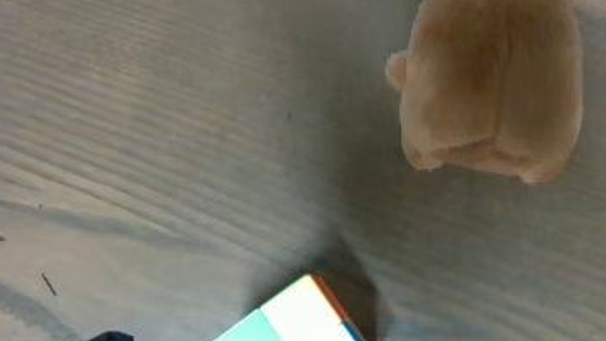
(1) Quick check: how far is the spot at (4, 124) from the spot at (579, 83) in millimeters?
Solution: 293 millimeters
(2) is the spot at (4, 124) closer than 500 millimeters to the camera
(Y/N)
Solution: Y
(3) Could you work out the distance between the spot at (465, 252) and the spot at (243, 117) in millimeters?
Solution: 137 millimeters
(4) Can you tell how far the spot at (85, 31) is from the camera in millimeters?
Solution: 331 millimeters
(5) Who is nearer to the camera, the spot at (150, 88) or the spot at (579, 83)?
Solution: the spot at (579, 83)
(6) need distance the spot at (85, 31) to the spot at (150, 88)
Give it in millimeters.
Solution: 51 millimeters
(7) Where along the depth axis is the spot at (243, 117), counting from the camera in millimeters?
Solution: 309 millimeters
